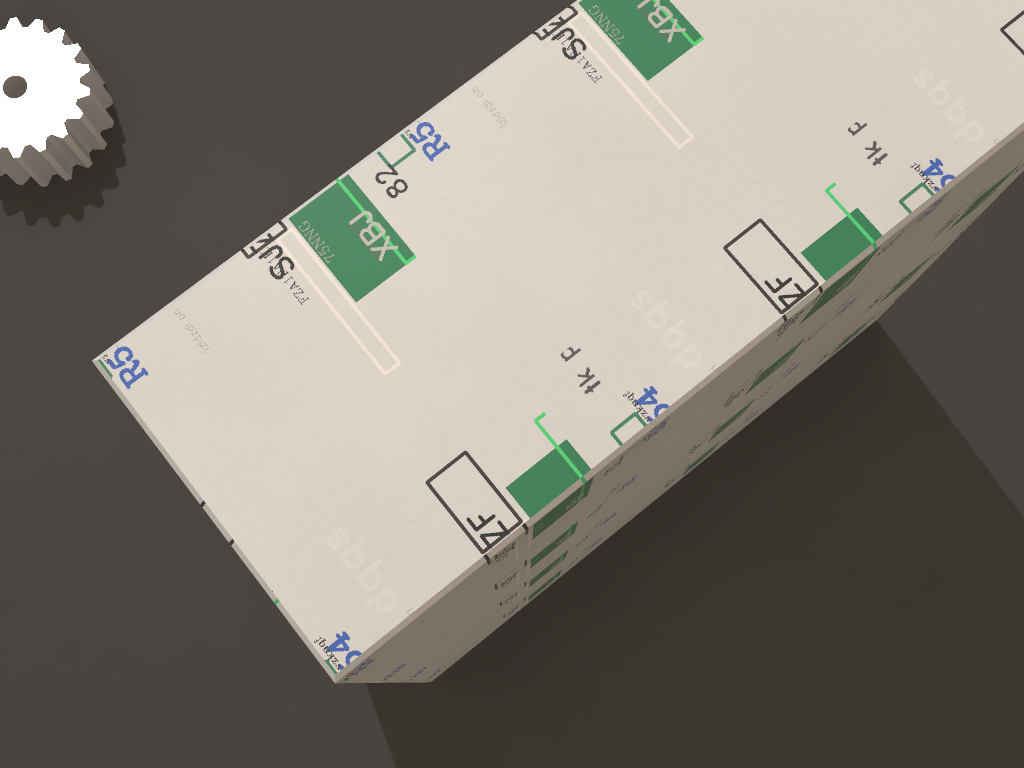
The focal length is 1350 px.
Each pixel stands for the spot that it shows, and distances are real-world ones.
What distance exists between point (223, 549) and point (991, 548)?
218 mm

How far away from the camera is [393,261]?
19.5 centimetres

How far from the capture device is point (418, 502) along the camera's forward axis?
0.187 meters

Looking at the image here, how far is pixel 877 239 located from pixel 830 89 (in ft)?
0.079

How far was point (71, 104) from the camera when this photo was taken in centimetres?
38.9

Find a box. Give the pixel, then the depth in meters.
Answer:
(564, 299), 0.193 meters

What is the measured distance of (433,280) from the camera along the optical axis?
194mm

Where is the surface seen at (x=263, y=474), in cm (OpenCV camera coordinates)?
(-3.5, 1.3, 18.8)

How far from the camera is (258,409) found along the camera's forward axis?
0.190m

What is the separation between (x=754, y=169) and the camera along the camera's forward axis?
0.197m

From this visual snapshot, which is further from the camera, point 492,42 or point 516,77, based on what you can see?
point 492,42

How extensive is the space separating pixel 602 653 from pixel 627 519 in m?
0.040

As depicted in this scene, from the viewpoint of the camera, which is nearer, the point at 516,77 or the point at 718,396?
the point at 516,77

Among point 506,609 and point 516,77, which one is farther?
point 506,609

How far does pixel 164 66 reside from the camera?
416 millimetres

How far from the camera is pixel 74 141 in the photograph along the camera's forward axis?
1.290ft

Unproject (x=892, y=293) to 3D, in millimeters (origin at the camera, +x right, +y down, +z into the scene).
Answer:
(94, -22, 332)
